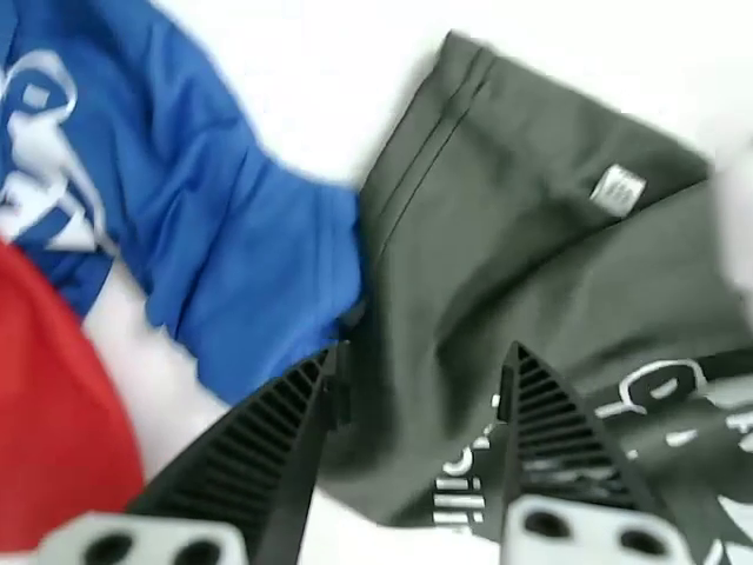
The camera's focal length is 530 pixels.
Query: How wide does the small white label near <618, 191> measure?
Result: ~0.016 metres
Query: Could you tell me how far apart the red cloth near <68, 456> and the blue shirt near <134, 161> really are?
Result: ~0.121 metres
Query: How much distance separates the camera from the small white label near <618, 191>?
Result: ~0.194 metres
